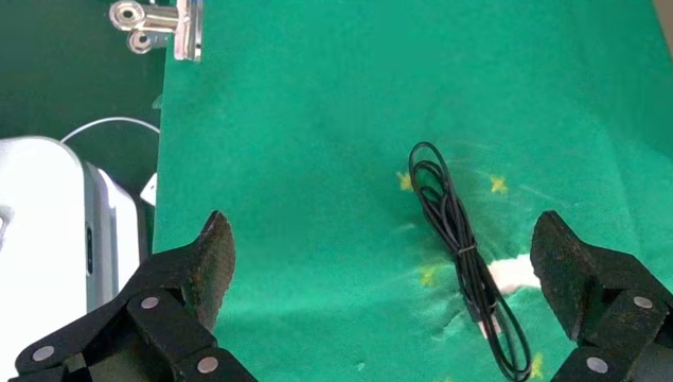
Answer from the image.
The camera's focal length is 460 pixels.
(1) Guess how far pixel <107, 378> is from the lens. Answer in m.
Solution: approximately 0.095 meters
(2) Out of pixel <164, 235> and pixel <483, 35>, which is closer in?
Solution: pixel <164, 235>
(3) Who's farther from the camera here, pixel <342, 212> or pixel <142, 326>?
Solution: pixel <342, 212>
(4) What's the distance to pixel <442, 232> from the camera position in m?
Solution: approximately 0.309 meters
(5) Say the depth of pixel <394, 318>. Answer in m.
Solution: approximately 0.302 meters
